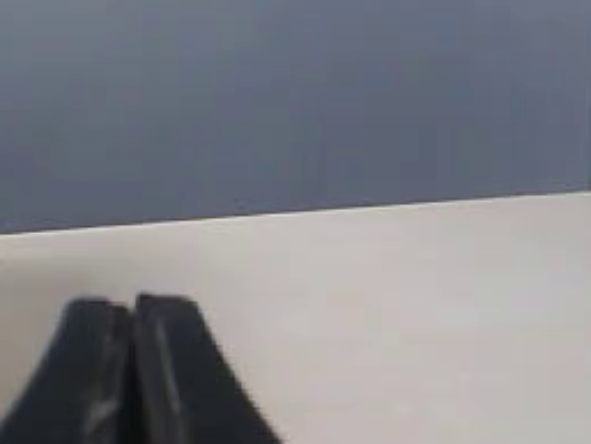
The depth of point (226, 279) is 641 millimetres.
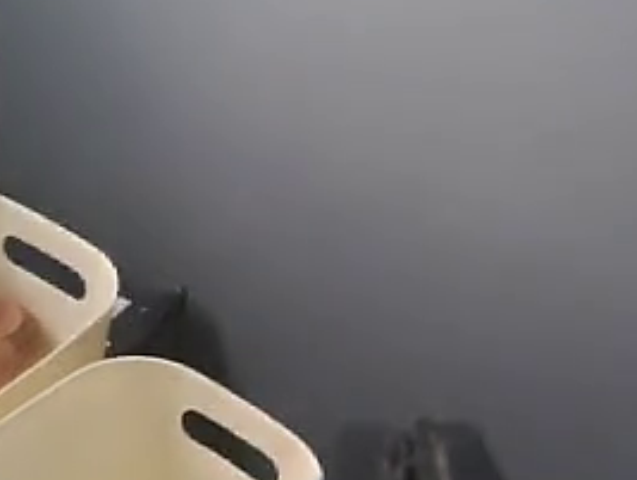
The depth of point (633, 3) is 790 millimetres.
